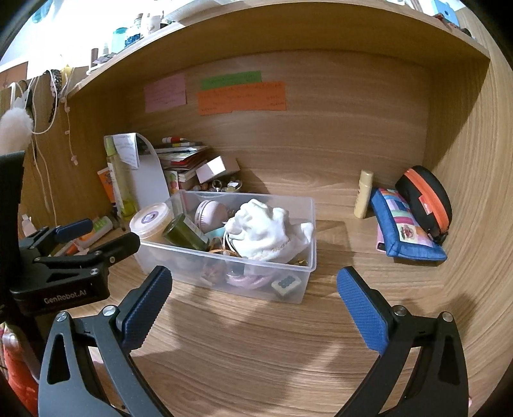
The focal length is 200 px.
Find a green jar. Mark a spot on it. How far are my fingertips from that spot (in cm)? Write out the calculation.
Where the fingertips would meet: at (255, 268), depth ~ 12.9 cm
Green jar: at (182, 233), depth ~ 22.5 cm
Ahead = object depth - fingertip depth = 22.5 - 12.9 = 9.6 cm
Right of the fingertips ~ -8.6 cm
Down from the fingertips ~ -1.3 cm
Distance = sqrt(ahead**2 + right**2 + down**2) = sqrt(9.6**2 + (-8.6)**2 + (-1.3)**2) = 13.0 cm
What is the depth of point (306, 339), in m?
0.19
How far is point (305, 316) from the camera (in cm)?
21.5
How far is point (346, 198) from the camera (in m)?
0.42
